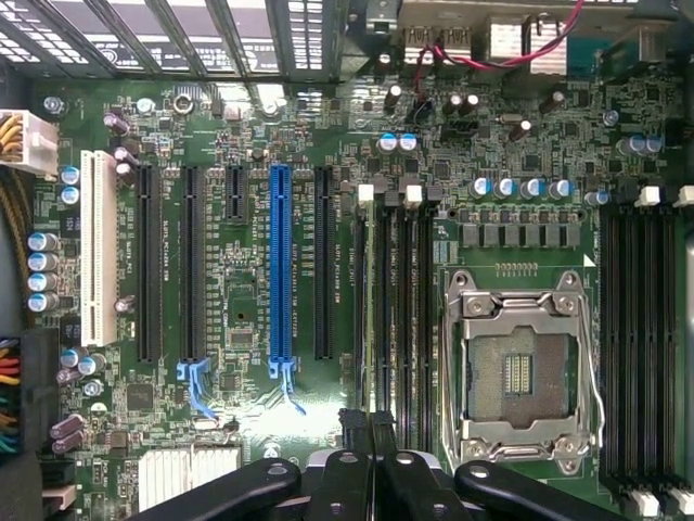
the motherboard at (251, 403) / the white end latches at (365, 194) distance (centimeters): 11.3
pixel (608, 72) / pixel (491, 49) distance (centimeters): 7.6
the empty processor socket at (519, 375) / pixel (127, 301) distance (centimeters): 19.1
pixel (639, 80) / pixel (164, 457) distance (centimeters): 30.2
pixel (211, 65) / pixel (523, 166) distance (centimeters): 15.7
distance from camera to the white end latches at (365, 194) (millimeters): 191
